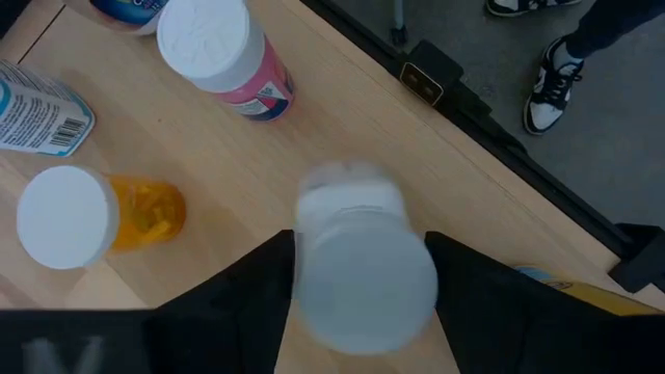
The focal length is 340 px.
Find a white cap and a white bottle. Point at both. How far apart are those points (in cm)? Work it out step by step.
White cap: at (68, 214), depth ≈ 14.5 cm
White bottle: at (366, 270), depth ≈ 8.3 cm
Offset across the image ≈ 12.4 cm
Depth offset = 14.5 - 8.3 = 6.2 cm
Total distance = sqrt(offset across the image^2 + depth offset^2) = sqrt(12.4^2 + 6.2^2) = 13.9 cm
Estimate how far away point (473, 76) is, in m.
1.05
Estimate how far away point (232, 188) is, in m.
0.20
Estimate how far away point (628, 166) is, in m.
1.02
